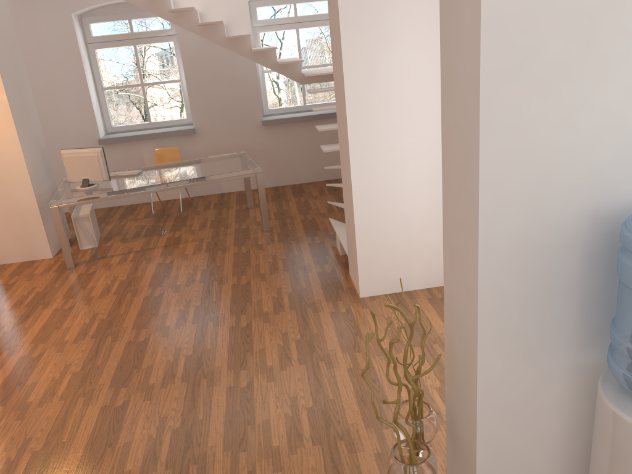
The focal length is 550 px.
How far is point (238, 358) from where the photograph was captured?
388cm

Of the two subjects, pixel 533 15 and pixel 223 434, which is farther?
pixel 223 434

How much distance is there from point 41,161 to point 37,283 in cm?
155

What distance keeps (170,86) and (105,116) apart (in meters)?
1.93

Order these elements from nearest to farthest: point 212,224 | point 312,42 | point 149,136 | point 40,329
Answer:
1. point 40,329
2. point 212,224
3. point 149,136
4. point 312,42

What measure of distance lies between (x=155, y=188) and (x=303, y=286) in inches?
83.0

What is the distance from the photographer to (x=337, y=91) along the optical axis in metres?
4.33

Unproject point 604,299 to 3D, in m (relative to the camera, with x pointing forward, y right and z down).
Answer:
(1.93, 1.02, 0.22)

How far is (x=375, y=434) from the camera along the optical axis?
9.94 ft

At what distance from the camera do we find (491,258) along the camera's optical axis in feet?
5.98

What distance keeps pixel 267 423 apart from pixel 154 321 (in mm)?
1741

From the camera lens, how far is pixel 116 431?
10.7 ft

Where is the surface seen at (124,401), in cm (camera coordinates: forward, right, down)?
(353, -124, 106)

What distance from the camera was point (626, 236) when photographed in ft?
5.28

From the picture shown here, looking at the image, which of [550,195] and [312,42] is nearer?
[550,195]

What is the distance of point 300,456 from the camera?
2.92 meters

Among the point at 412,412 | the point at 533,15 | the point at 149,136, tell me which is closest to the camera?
the point at 533,15

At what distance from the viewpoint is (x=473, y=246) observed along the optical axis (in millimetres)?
1850

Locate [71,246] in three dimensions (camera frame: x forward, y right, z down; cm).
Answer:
(652, -291, 11)

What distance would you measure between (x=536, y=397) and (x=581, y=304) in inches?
15.6

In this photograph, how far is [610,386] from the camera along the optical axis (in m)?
1.84

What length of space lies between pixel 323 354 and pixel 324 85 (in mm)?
6999

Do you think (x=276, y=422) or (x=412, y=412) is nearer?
(x=412, y=412)
